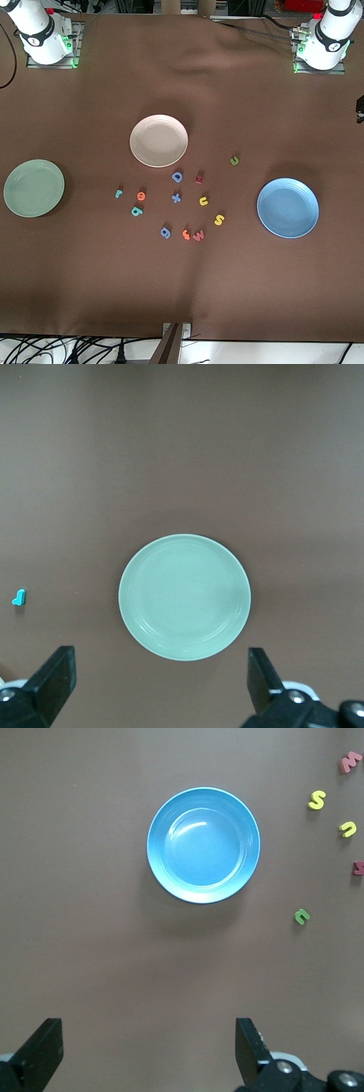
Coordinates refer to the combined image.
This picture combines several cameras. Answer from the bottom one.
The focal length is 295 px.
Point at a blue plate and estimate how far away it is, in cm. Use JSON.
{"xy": [202, 845], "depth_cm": 52.5}
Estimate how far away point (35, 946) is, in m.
0.56
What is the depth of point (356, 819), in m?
0.53
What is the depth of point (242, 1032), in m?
0.13
